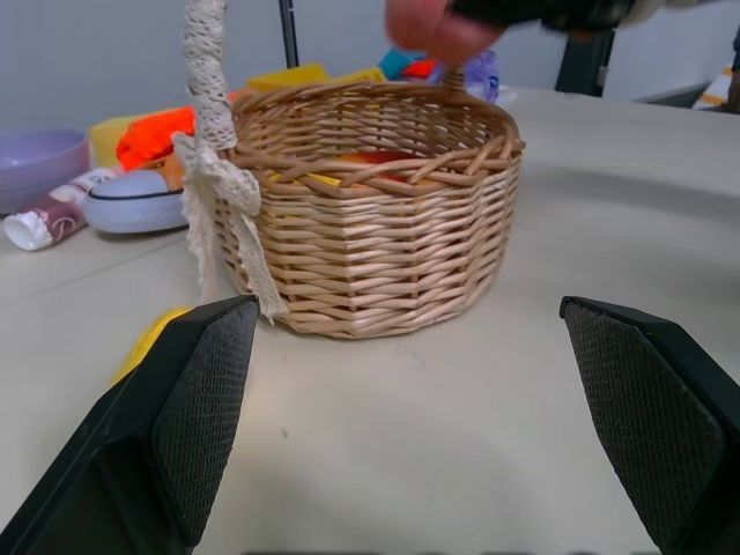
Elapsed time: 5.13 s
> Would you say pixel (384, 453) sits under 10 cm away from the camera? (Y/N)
N.
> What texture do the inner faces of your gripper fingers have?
A fine, mesh-like texture
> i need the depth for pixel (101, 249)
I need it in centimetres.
Around 36.0 cm.
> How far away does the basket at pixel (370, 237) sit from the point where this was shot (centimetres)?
Around 22.2 cm.
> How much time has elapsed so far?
5.13 seconds have elapsed.
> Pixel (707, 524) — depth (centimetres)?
Around 6.1 cm.
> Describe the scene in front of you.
A woven basket with a lace-wrapped handle stands on a pale tabletop, with some colourful items inside it. Around and behind it are other things, including a purple bowl and orange and yellow items. Your two black gripper fingers are in the foreground, and a pinkish object is being held above the basket.
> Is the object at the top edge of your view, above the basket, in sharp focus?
No, the pinkish object and the dark shape holding it look blurry.
